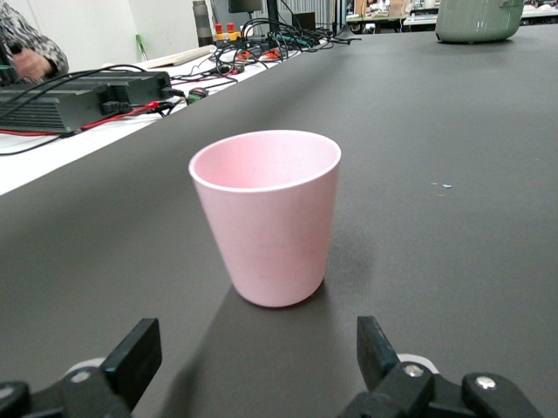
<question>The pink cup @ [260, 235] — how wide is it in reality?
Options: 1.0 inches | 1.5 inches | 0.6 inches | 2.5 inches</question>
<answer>2.5 inches</answer>
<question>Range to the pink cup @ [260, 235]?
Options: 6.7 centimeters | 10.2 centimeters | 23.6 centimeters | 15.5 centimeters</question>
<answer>15.5 centimeters</answer>
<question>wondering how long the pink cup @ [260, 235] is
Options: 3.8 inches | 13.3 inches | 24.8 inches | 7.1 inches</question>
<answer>3.8 inches</answer>
